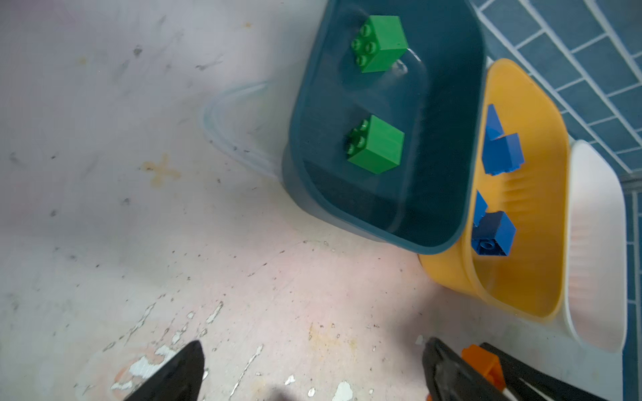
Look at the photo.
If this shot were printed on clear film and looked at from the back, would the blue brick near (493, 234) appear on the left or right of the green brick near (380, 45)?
Left
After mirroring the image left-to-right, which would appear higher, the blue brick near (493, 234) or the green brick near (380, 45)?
The green brick
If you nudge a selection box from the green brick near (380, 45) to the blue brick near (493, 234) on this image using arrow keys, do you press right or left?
Right
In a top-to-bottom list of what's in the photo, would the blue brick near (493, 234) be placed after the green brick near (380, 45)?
Yes
